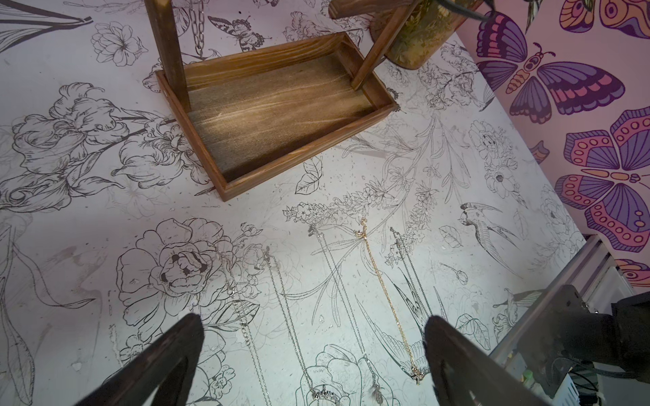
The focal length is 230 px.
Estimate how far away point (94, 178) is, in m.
0.231
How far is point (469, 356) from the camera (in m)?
0.074
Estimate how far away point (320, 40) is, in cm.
35.9
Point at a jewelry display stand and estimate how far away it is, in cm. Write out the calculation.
Location: (265, 106)
Edges: (167, 100), (393, 100)
Size in pixels = 393 − 167 = 226 px
Physical size ≈ 31.8 cm
Distance from the camera = focal length × physical size / size in pixels = 230 × 31.8 / 226 = 32.4 cm
